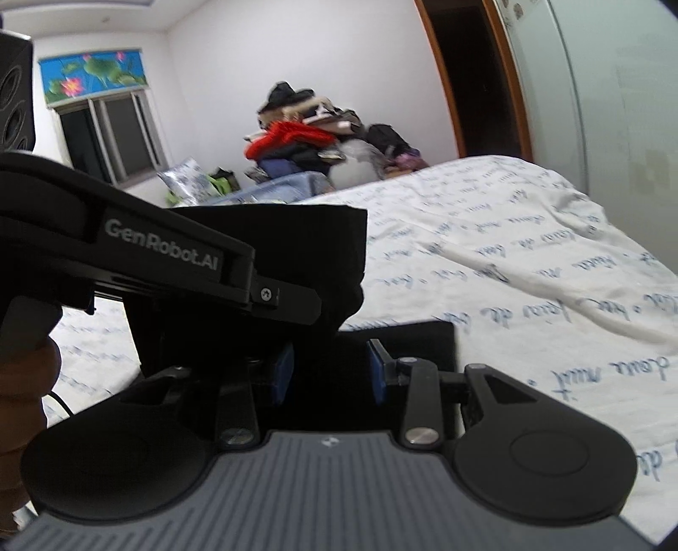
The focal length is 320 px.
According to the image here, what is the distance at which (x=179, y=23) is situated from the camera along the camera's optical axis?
8.014ft

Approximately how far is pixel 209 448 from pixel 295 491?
21 millimetres

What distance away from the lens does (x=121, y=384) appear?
29.1cm

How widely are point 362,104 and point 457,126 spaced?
848 millimetres

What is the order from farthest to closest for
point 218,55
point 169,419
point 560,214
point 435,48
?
point 218,55, point 435,48, point 560,214, point 169,419

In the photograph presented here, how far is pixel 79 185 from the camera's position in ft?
0.158

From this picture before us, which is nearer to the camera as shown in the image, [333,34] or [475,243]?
[475,243]

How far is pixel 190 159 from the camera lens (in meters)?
2.771

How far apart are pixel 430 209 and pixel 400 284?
0.697ft

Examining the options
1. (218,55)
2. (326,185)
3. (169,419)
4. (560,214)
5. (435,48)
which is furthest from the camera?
(218,55)

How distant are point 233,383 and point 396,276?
267 mm

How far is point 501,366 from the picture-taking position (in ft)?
0.581

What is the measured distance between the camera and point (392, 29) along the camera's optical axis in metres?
2.051

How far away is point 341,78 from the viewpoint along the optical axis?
7.884ft

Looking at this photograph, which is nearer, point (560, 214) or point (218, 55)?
point (560, 214)

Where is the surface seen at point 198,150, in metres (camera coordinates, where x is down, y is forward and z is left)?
(-1.400, 3.153, 1.520)

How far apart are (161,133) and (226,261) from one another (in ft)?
11.687

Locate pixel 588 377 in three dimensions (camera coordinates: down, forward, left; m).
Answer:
(0.063, 0.137, -0.155)

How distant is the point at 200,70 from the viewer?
8.788 ft

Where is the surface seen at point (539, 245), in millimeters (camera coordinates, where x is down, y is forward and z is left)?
(-28, 267, -208)

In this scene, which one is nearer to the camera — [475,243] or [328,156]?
[475,243]

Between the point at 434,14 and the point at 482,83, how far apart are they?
104.6 centimetres

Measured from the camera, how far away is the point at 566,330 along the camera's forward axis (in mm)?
176
